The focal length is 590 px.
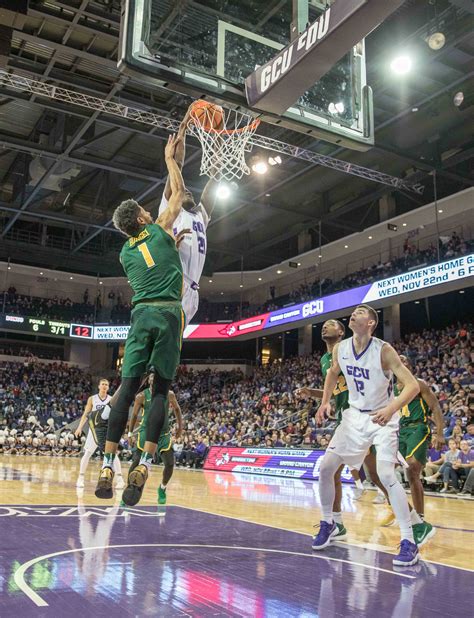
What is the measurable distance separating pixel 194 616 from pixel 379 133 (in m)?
16.6

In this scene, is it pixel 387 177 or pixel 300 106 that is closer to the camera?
pixel 300 106

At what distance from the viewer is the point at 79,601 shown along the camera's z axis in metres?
3.01

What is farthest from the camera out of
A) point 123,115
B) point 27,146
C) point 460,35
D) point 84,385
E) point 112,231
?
point 84,385

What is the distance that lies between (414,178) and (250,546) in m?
17.4

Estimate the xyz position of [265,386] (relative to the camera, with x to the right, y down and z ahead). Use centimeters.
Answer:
(132, 360, 2761)

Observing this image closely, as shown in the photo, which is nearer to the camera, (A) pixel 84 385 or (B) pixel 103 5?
(B) pixel 103 5

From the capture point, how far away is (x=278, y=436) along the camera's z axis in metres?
19.4

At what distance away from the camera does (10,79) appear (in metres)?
14.6

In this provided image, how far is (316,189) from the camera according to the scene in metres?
23.5

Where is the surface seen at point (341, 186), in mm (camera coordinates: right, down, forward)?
(4128, -4839, 23469)

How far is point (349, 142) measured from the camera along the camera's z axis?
22.7ft

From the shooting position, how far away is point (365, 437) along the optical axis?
15.8 feet

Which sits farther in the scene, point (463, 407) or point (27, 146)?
point (27, 146)

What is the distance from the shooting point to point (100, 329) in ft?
102

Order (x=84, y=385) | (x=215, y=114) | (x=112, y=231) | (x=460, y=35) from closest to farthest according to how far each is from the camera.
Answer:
(x=215, y=114) → (x=460, y=35) → (x=112, y=231) → (x=84, y=385)

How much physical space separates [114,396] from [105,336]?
27139 mm

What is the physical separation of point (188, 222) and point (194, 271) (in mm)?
440

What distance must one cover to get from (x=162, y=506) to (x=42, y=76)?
39.2 feet

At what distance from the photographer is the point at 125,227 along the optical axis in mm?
4227

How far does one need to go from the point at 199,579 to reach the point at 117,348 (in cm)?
3433

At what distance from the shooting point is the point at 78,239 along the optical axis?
31531 mm

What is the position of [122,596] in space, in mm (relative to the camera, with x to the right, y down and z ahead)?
(-606, 1521, 3143)
